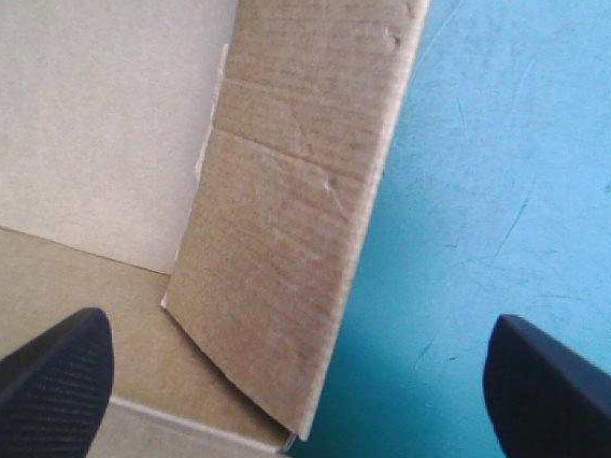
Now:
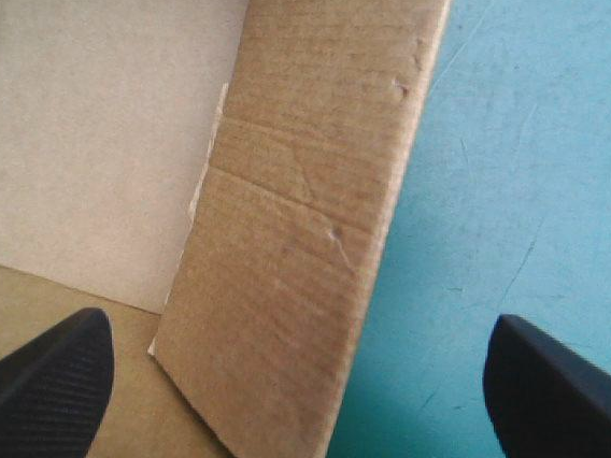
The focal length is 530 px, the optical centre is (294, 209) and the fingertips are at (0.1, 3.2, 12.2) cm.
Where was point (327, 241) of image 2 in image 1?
[323, 192]
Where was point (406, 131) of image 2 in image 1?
[398, 81]
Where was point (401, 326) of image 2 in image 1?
[398, 282]
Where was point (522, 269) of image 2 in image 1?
[515, 225]
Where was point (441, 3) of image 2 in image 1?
out of view
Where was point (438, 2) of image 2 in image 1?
out of view
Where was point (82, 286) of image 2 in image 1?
[88, 248]
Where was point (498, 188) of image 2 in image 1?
[494, 146]
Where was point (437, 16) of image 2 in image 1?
out of view
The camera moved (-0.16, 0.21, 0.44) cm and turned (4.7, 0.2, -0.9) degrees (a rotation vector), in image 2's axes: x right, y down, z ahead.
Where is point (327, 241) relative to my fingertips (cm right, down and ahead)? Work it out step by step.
Match in image 1: (323, 192)
Lens distortion: small
With the camera's turn undone = (323, 192) rotated by (-4.7, -0.2, 0.9) degrees = (321, 236)
Shift in x = 321 - 327 = -6 px, too small to triangulate
Estimated depth: about 15.3 cm
Right of the camera = (x - centre x) * depth / focal length = (327 - 294) * 15.3 / 530 = 1.0 cm
Down from the camera = (y - centre y) * depth / focal length = (241 - 209) * 15.3 / 530 = 0.9 cm
Offset = (right, down, depth) - fingertips = (1.0, 0.9, 15.3) - (0.1, 3.2, 12.2) = (0.9, -2.3, 3.1) cm
If I closed now, would that point be between the fingertips? no
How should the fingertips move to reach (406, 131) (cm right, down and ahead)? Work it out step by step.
Match in image 1: (398, 81)
Lens distortion: small
With the camera's turn undone = (398, 81) rotated by (-4.7, -0.2, 0.9) degrees = (396, 128)
Shift in x = 396 - 406 = -10 px
Pixels from centre = 396 - 294 = 102 px
Depth = (focal length * move right - pixels from centre * move ahead) / shift = (530 * (-0.16) - 102 * 0.44) / (-10) = (-84.8 - 44.88) / (-10) = -129.68 / (-10) = 13.0 cm
Right of the camera = (x - centre x) * depth / focal length = (406 - 294) * 13.0 / 530 = 2.7 cm
Down from the camera = (y - centre y) * depth / focal length = (131 - 209) * 13.0 / 530 = -1.9 cm
Offset = (right, down, depth) - fingertips = (2.7, -1.9, 13.0) - (0.1, 3.2, 12.2) = (2.6, -5.1, 0.8) cm
If I closed now, would that point be between the fingertips? no
